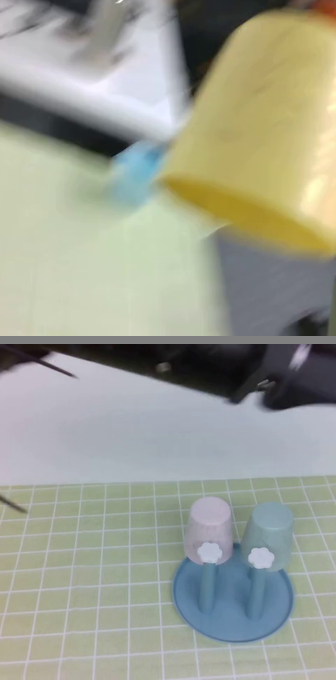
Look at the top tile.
[INFO] sensor-to-spot at pixel (111, 15) distance: 1.11 m
[INFO] distance from camera to the spot at pixel (115, 60): 1.23 m
[INFO] dist the spot at pixel (13, 145) to the spot at pixel (158, 101): 0.46 m
[INFO] the spot at pixel (158, 101) depth estimate: 1.23 m
